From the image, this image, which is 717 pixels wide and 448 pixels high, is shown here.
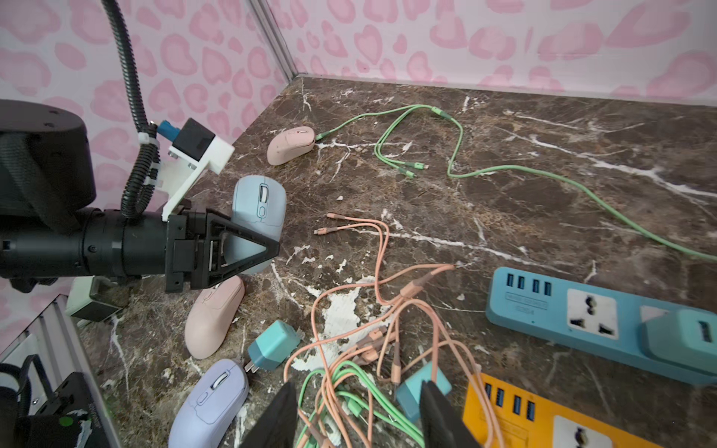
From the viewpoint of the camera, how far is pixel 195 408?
0.28 meters

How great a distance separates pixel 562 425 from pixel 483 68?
1.630 feet

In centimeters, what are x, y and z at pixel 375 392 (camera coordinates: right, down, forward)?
(1.9, 14.9, 23.9)

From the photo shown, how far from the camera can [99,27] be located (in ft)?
1.46

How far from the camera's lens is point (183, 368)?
348 millimetres

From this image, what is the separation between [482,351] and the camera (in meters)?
0.26

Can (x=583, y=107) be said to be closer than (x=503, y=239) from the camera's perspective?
No

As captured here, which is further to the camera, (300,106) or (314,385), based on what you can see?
(300,106)

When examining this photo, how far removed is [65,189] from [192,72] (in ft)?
1.73

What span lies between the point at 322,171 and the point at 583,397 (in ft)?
1.41

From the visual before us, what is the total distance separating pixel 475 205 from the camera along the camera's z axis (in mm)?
340

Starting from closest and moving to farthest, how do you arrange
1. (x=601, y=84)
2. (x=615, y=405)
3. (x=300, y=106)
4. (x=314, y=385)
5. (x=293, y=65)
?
(x=615, y=405), (x=314, y=385), (x=601, y=84), (x=300, y=106), (x=293, y=65)

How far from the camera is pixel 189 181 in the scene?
22.0cm

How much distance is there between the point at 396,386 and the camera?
0.25 meters

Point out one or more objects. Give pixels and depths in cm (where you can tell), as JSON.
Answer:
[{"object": "light blue mouse", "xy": [258, 202], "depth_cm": 25.8}, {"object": "pink mouse", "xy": [215, 318], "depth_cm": 33.7}, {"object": "marble tabletop", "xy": [505, 185], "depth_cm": 34.1}, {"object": "peach multi-head cable", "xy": [381, 249]}, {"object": "orange power strip", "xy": [523, 422], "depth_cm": 19.9}]

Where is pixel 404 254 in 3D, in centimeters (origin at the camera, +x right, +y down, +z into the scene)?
(6.5, 3.7, 33.4)

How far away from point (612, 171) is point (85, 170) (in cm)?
53.0

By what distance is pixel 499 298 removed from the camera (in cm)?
24.8
